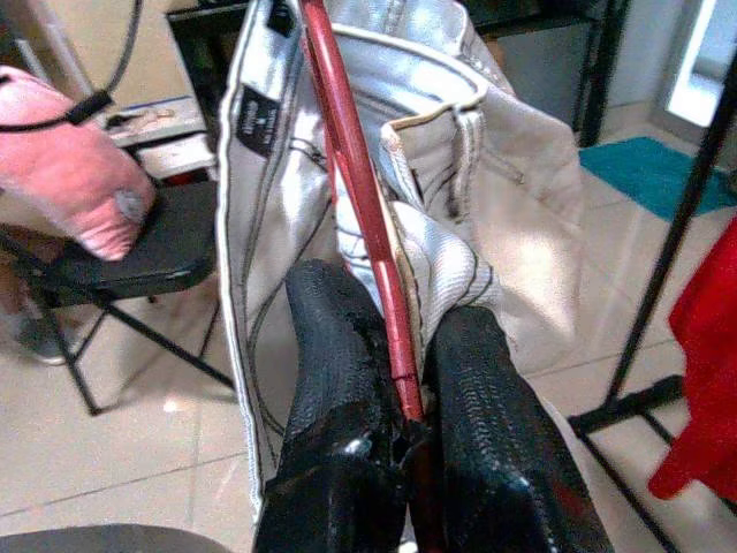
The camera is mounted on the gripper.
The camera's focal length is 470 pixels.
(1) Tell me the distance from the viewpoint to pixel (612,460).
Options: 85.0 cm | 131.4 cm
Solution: 85.0 cm
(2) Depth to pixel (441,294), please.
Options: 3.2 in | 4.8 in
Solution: 3.2 in
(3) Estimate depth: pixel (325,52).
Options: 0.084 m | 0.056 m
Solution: 0.084 m
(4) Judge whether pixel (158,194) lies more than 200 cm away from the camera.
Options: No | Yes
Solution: No
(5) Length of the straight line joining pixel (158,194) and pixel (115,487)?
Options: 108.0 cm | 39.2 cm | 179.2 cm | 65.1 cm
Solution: 65.1 cm
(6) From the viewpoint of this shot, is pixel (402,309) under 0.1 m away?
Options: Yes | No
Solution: Yes
